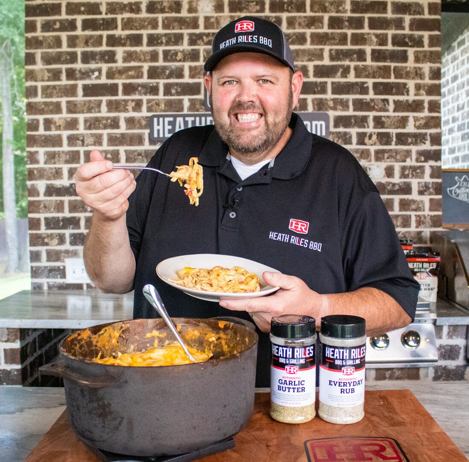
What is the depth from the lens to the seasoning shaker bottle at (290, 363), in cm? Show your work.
Edges: (293, 314), (293, 424)
Actual size across the view ≈ 22.8 cm
Apparent size = 424 - 314 = 110 px
Focal length ≈ 490 px
Distance = focal length × actual size / apparent size = 490 × 22.8 / 110 = 101.6 cm
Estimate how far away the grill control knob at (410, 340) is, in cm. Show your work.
Edges: (400, 339), (420, 339)
Actual size across the view ≈ 9.9 cm
Apparent size = 420 - 400 = 20 px
Distance = focal length × actual size / apparent size = 490 × 9.9 / 20 = 242.6 cm
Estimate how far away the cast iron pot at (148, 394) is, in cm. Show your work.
Edges: (39, 370), (256, 365)
Actual size across the view ≈ 38.1 cm
Apparent size = √((256 - 39)² + (370 - 365)²) = 217 px
Distance = focal length × actual size / apparent size = 490 × 38.1 / 217 = 86.0 cm
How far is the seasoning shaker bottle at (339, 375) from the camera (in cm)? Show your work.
Edges: (343, 314), (341, 424)
Actual size across the view ≈ 22.6 cm
Apparent size = √((343 - 341)² + (424 - 314)²) = 110 px
Distance = focal length × actual size / apparent size = 490 × 22.6 / 110 = 100.7 cm
